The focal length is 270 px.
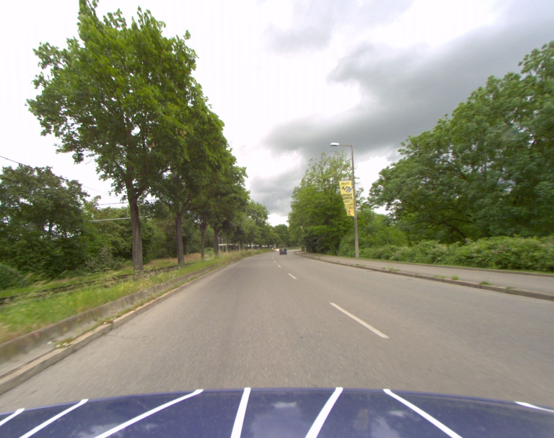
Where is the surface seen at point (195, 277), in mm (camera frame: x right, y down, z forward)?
(-4422, 3122, 13884)

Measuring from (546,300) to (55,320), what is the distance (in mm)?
10836

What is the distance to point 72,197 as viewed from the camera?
2816 centimetres

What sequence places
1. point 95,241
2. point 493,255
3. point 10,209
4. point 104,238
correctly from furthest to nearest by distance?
point 104,238 > point 95,241 > point 10,209 > point 493,255

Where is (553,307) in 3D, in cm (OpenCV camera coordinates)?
(626, 205, 672)

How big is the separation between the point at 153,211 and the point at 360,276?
10.6 metres

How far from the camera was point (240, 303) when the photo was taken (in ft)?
26.5

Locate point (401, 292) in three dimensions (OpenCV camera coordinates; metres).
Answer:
(3.96, 2.41, 9.02)

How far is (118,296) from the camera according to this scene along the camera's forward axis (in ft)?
23.3

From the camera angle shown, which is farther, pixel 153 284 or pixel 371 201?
pixel 371 201

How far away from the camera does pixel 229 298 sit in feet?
29.7

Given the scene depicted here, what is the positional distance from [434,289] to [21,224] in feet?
102

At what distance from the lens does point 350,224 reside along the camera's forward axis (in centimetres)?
3782

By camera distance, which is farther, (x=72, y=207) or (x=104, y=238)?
(x=104, y=238)

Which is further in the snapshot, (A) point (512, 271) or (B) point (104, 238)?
(B) point (104, 238)

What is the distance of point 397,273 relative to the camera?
13.9 meters

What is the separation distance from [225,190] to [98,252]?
23490 millimetres

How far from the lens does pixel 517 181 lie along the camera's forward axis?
21.0m

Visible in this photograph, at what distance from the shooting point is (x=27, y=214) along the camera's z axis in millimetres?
26885

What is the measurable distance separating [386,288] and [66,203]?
28.0m

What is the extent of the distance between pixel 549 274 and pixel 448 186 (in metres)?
16.5

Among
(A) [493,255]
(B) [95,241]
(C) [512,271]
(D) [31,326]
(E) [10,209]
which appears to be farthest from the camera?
(B) [95,241]

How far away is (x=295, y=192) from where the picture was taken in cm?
6083
